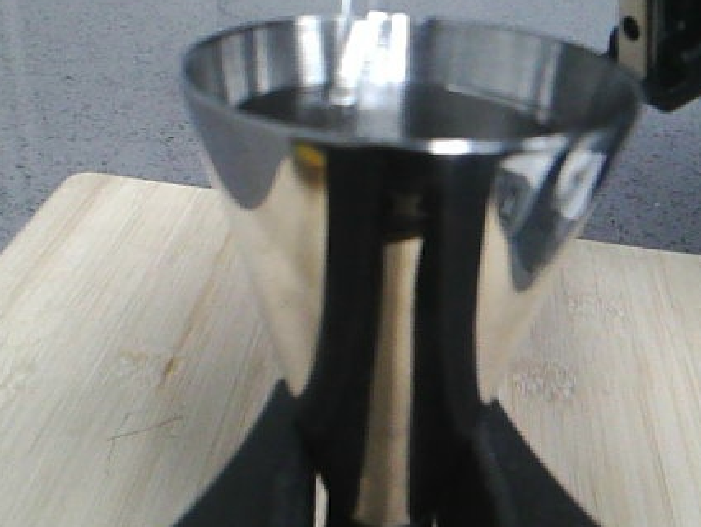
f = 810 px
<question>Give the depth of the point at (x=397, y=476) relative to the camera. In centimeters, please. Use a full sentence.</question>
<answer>Seen from the camera, the point at (x=397, y=476) lies at a depth of 8.7cm.</answer>
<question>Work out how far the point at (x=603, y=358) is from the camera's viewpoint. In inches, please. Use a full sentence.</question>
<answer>The point at (x=603, y=358) is at a depth of 10.6in.</answer>
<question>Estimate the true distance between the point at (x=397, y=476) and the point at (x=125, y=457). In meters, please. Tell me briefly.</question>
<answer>Straight-line distance, the point at (x=397, y=476) to the point at (x=125, y=457): 0.156m.</answer>
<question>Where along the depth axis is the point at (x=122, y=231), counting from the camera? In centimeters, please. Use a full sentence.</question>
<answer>Looking through the camera, the point at (x=122, y=231) is about 30.7cm away.</answer>
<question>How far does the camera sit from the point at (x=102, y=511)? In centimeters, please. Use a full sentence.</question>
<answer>Seen from the camera, the point at (x=102, y=511) lies at a depth of 21.2cm.</answer>
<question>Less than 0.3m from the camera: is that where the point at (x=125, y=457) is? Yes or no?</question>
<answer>yes</answer>
